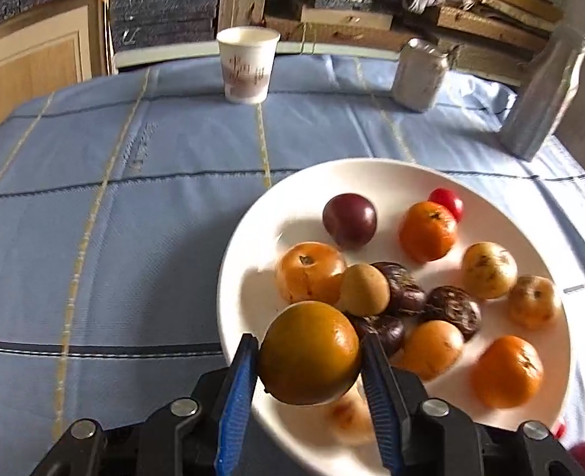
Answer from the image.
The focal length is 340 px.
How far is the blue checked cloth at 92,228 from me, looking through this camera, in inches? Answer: 9.8
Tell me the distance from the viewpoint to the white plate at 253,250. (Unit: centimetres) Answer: 21.4
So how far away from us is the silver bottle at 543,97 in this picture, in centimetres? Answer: 32.4
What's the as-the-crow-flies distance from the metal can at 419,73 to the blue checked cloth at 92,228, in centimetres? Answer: 40.4
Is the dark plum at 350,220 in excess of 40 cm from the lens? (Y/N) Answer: N
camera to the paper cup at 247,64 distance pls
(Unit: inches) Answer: 13.5
